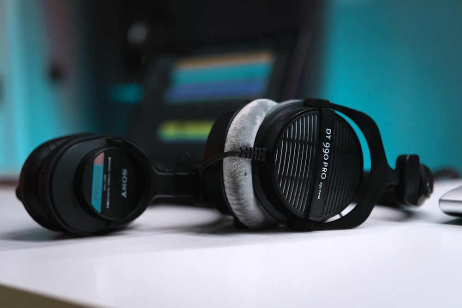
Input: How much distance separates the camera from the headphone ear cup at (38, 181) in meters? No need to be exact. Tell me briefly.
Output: Its depth is about 0.48 meters.
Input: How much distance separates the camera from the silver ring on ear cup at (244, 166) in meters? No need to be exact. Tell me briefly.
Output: Its depth is about 0.50 meters.
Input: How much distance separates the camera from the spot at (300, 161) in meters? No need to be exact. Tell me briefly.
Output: Its depth is about 0.51 meters.
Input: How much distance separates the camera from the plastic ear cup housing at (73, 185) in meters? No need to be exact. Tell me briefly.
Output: Its depth is about 0.49 meters.
